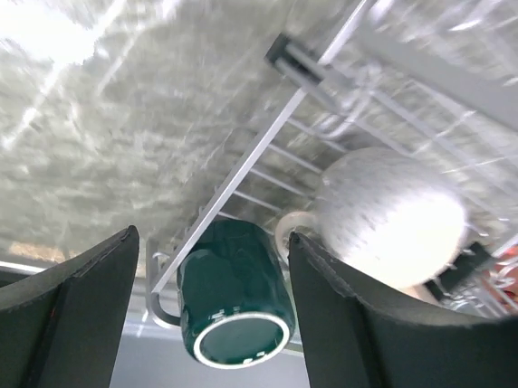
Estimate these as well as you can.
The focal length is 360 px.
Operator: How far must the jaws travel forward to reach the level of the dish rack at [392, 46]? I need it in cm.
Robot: approximately 7 centimeters
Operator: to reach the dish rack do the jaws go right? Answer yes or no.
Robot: yes
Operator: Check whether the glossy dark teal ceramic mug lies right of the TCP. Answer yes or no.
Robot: yes
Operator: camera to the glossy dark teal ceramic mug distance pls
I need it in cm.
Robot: approximately 24 centimeters
